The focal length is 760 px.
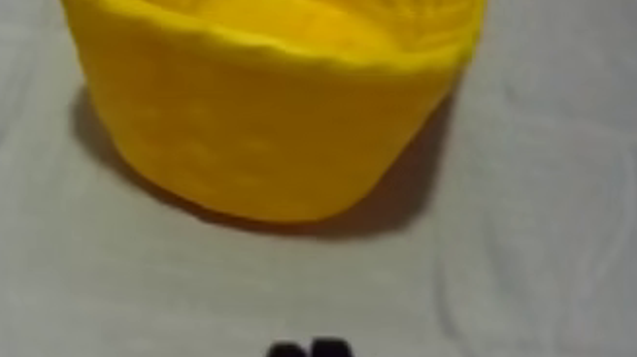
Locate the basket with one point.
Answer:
(272, 18)

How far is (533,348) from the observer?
1.033ft

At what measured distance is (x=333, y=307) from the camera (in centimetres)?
31.6

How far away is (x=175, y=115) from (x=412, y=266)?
12.6cm

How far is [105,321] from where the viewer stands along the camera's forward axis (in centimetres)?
29.3

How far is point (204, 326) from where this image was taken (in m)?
0.30

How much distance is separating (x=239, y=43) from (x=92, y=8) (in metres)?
0.06

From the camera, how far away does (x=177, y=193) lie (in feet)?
1.10

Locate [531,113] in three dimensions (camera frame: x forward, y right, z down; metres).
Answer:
(0.435, 0.126, -0.039)

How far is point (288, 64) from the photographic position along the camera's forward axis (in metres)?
0.26

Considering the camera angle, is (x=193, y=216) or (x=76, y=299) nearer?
(x=76, y=299)

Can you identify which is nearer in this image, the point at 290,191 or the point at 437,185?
the point at 290,191

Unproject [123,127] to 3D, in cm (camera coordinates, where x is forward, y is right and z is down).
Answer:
(31.9, -8.4, -2.2)

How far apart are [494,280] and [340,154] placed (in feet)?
0.32

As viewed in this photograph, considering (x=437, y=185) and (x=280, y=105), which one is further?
(x=437, y=185)

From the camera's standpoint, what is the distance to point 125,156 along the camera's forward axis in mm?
340

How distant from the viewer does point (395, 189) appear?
14.65 inches

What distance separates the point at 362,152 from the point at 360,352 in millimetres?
81
